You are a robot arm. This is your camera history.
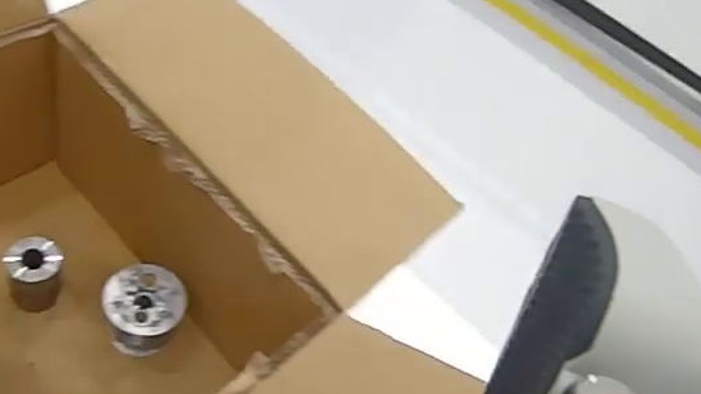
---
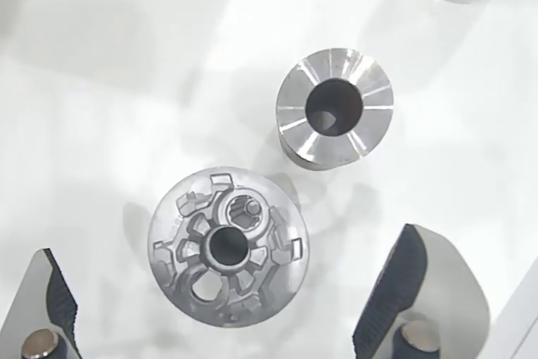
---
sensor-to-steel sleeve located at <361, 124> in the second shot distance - 107 millimetres
